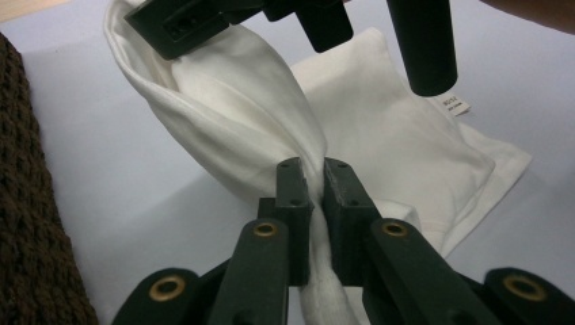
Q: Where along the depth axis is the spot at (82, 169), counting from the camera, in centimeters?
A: Estimated at 21.1 cm.
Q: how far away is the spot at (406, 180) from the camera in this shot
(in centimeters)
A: It's 21.2 cm away.
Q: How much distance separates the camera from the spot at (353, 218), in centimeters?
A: Roughly 7.7 cm.
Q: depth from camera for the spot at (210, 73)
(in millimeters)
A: Close to 111 mm.
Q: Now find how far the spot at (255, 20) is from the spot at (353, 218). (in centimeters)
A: Close to 27.9 cm.
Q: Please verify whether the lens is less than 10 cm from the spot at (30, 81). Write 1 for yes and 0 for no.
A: 0
